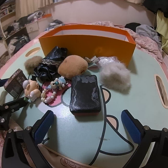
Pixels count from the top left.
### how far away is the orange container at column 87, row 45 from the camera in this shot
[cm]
14.9 centimetres

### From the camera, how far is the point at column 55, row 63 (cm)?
13.8 centimetres

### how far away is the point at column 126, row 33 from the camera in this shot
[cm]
18.7 centimetres

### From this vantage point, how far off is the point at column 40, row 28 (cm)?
97.2 centimetres

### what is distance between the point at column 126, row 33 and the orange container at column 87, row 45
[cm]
15.2 centimetres

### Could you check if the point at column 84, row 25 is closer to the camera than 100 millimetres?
no

